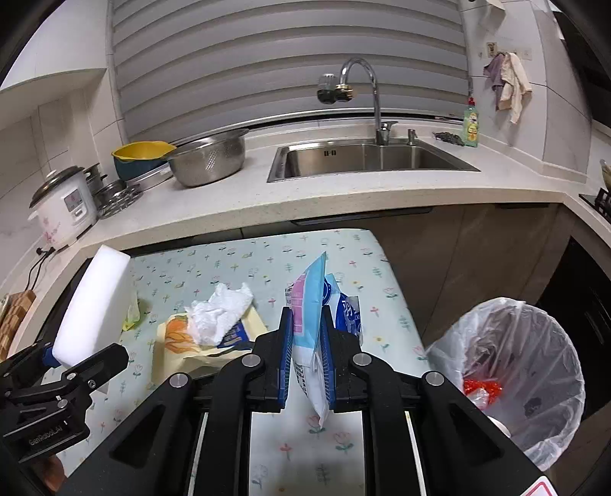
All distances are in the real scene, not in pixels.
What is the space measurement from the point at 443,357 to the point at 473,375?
25.1 cm

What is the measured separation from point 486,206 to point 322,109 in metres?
0.72

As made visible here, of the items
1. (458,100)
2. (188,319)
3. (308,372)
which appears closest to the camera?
(308,372)

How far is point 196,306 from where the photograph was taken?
0.878 feet

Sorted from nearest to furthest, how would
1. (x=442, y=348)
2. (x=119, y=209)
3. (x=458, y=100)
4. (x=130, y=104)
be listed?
(x=442, y=348) < (x=119, y=209) < (x=130, y=104) < (x=458, y=100)

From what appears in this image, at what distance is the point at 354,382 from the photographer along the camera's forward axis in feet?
0.23

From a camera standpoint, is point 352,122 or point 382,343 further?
point 352,122

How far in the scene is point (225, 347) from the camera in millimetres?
224

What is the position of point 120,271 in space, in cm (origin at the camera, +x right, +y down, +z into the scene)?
(-13.7, 1.1, 13.4)

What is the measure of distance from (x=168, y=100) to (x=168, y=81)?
93 mm

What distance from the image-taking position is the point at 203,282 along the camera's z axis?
0.37 meters

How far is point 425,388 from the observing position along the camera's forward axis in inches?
2.40

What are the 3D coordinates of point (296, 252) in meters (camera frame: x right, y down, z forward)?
(-0.017, -0.007, 0.403)

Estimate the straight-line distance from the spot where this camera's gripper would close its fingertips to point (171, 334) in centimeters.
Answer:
19.4

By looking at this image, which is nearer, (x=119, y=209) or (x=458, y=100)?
(x=119, y=209)

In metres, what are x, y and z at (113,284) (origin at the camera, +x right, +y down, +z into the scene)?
(-0.137, 0.020, 0.125)

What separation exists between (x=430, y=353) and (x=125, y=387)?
1.330 feet

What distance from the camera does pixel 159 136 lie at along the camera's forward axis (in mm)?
822

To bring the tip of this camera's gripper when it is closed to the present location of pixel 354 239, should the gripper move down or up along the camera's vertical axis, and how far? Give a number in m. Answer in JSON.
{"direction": "up", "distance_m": 0.067}

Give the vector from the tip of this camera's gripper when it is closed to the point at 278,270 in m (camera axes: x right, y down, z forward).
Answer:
(-0.046, -0.015, 0.242)

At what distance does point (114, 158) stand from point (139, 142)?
0.601ft

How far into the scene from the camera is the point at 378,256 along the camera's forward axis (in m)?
0.37

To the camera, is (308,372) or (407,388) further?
(308,372)

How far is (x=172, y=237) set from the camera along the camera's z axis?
44.6 cm

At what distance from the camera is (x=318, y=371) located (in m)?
0.10

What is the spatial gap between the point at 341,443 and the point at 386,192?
1.316 feet

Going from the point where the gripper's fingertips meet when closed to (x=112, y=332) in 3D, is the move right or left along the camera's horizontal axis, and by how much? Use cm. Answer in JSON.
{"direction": "left", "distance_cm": 13.5}
